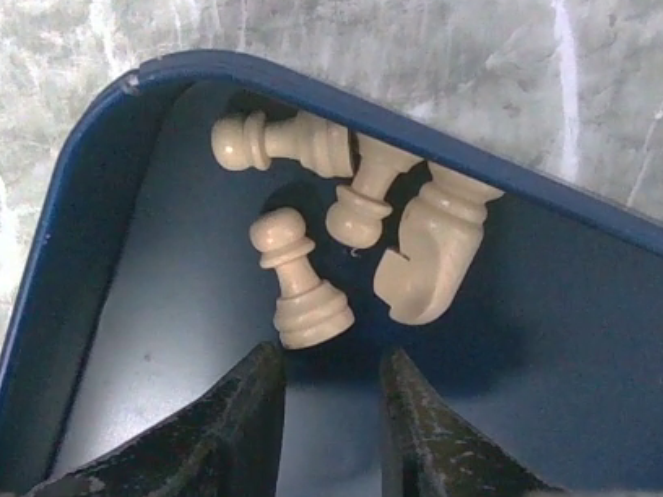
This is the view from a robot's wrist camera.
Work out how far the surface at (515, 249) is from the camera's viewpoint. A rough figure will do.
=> Around 0.15 meters
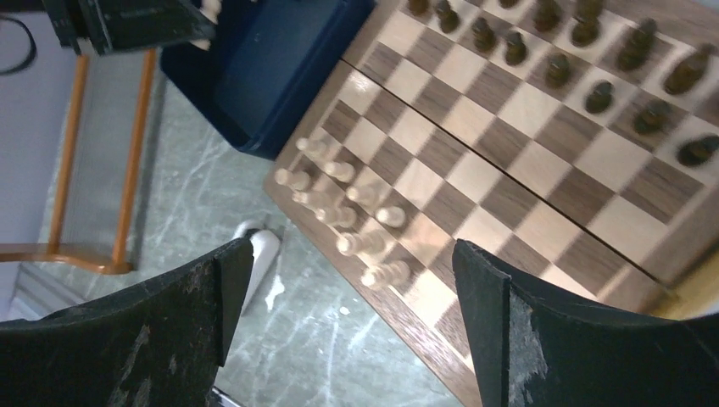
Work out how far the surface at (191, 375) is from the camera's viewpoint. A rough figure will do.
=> Around 0.10 meters
